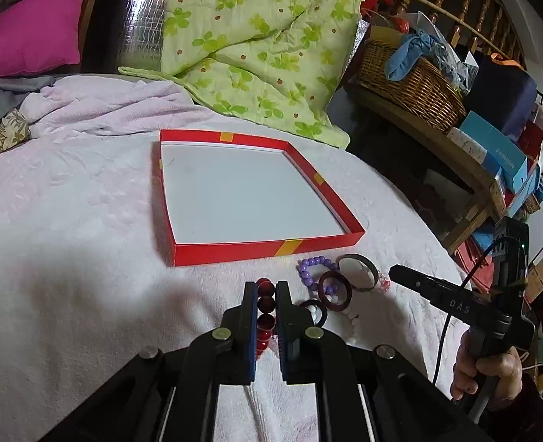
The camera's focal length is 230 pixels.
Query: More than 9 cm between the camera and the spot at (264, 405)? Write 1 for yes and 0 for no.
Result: 1
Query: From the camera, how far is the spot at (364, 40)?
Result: I'd say 72.4 cm.
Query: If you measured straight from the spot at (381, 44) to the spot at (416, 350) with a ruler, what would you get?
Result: 94.1 cm
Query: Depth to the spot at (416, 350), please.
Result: Close to 22.9 cm.
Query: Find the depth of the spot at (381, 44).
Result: 61.5 cm from the camera.
